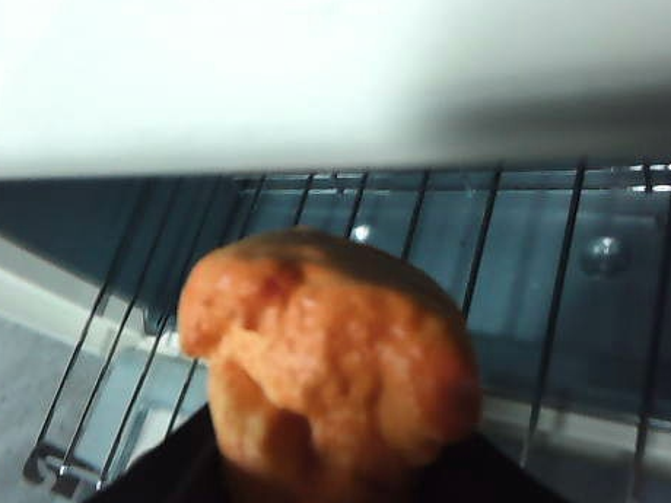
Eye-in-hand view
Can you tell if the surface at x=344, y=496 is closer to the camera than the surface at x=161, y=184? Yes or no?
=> Yes
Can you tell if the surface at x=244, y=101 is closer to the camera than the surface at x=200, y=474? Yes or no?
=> Yes
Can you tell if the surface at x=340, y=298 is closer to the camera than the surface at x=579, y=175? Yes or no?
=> Yes
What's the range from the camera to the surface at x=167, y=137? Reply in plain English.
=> Around 2.6 inches.
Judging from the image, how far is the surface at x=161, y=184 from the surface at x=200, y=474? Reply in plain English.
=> My estimate is 8.6 inches.
